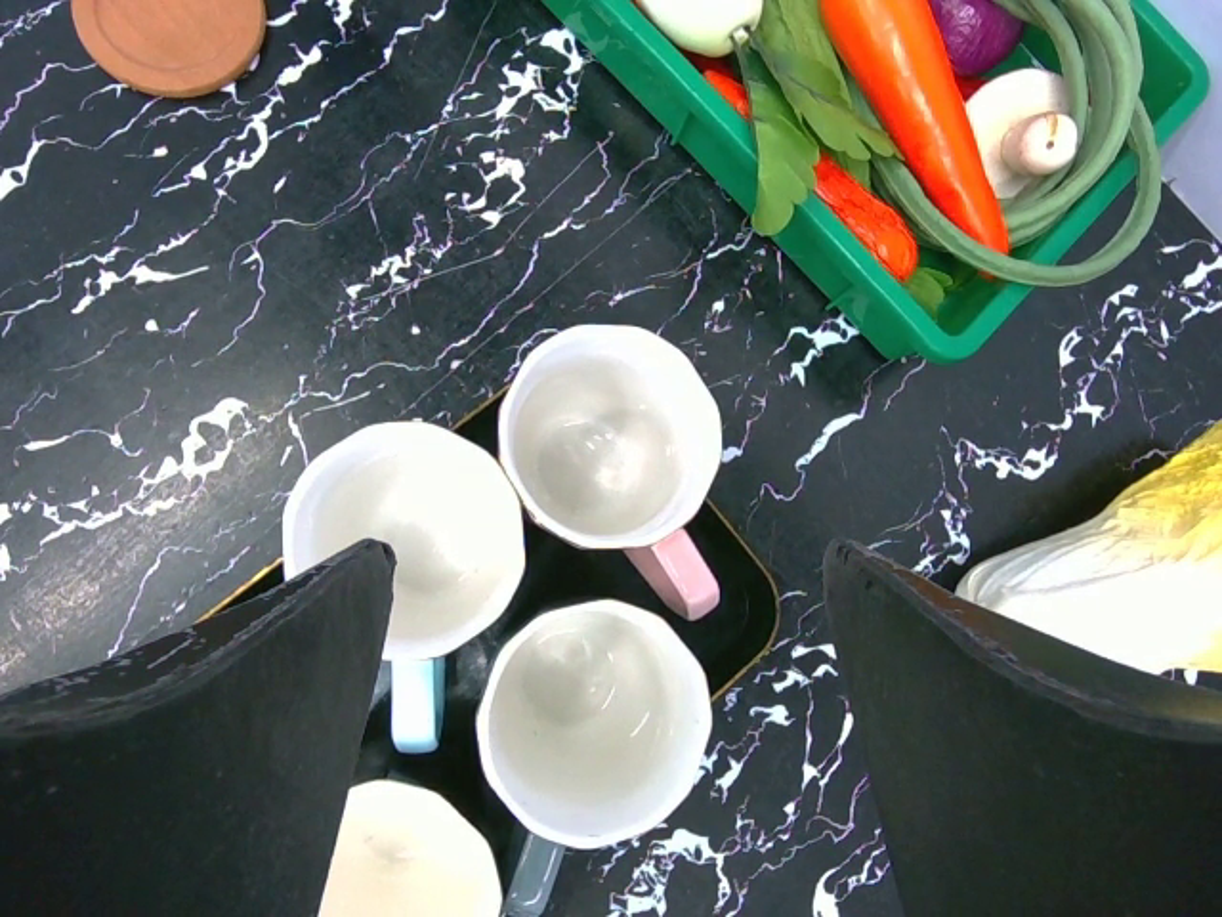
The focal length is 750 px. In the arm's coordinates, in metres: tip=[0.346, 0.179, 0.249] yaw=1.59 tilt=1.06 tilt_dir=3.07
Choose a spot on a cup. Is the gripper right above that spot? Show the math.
Cup: pixel (608, 425)
Where the gripper would land: (540, 589)
Gap right in the image ≈ 0.019 m
Gap up in the image ≈ 0.062 m
Image right, in the arm's axes = (cos(yaw), sin(yaw)) = (cos(1.59), sin(1.59)) = (-0.019, 1.000)
Image up, in the arm's axes = (-sin(yaw), cos(yaw)) = (-1.000, -0.019)
Move = gap right × image right + gap up × image up = 0.019 × (-0.019, 1.000) + 0.062 × (-1.000, -0.019) = (-0.062, 0.018) m
Target = tip + move = (0.346, 0.179) + (-0.062, 0.018) = (0.284, 0.197) m
Length of the move = √((-0.062)² + 0.018²) = 0.065 m
Lined up (within 0.02 m)? 0.065 ≥ 0.02, so no
